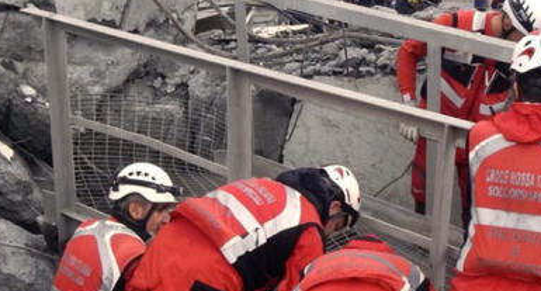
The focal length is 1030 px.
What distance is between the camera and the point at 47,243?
5440 mm

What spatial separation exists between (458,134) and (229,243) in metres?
0.86

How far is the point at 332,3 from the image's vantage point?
181 inches

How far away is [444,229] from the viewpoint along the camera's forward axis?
3.53m

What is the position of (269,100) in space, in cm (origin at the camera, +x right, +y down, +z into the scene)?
(0, -24, 545)

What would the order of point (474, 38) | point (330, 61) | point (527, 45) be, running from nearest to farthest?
point (527, 45), point (474, 38), point (330, 61)

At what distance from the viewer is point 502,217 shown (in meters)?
3.17

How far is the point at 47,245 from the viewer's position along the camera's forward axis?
5.44 m

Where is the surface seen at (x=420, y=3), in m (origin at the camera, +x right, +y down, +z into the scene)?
(1.93, -1.82, 13.09)

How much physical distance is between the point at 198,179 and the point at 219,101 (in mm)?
501

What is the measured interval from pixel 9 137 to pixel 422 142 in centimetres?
263

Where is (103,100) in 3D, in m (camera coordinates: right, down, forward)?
(-0.84, -0.23, 5.27)

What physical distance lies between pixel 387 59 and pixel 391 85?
162 mm

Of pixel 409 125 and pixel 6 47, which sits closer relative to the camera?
pixel 409 125

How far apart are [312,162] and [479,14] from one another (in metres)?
1.17

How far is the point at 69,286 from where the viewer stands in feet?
13.5

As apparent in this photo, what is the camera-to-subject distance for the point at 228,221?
3529 millimetres

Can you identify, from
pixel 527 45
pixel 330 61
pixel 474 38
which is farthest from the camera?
pixel 330 61

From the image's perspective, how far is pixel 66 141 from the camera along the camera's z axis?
203 inches

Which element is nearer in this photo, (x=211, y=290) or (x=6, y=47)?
(x=211, y=290)

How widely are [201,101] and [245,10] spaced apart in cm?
54

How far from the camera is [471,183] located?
3.28m

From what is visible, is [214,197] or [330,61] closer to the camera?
[214,197]
